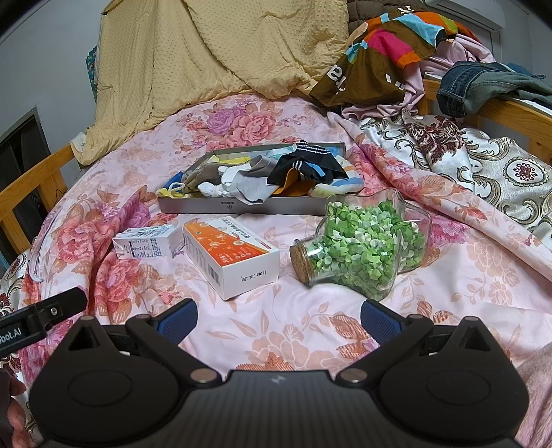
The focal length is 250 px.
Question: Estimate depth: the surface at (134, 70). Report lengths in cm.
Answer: I'd estimate 85.5 cm.

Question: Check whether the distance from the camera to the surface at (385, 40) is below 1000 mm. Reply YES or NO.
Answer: YES

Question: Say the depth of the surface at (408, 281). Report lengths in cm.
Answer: Maybe 26.7 cm.

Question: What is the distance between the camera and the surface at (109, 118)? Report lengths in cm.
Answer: Its depth is about 85.3 cm.

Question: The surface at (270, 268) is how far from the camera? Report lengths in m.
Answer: About 0.299 m from the camera.

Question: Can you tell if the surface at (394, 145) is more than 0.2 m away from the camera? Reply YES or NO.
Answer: YES

